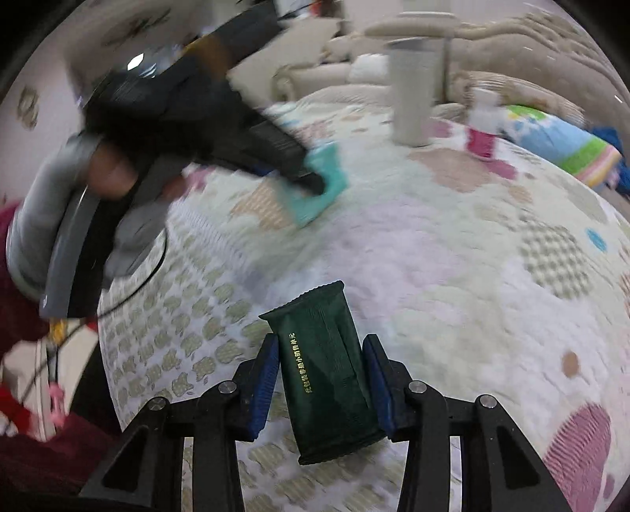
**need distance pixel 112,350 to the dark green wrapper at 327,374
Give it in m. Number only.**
0.21

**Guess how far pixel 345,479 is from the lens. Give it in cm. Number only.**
9

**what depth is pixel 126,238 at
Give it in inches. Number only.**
4

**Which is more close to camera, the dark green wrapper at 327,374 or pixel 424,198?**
dark green wrapper at 327,374

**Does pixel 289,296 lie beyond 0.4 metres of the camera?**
Nope

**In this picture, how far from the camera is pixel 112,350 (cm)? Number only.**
17

